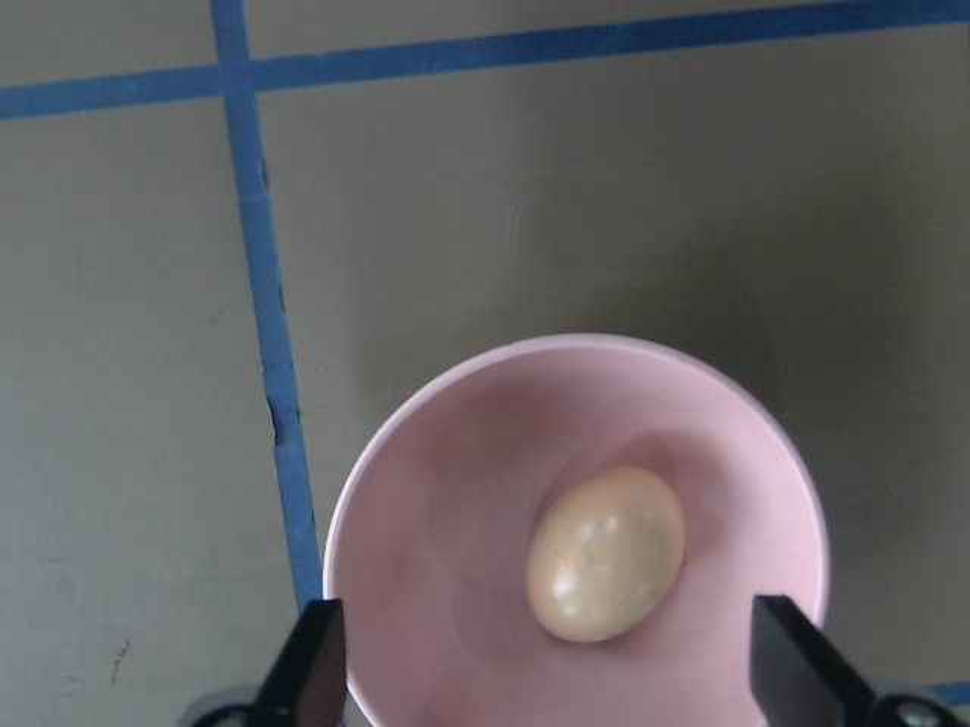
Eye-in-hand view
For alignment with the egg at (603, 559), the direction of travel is right.
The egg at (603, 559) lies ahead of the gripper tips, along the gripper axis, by 1.9 inches.
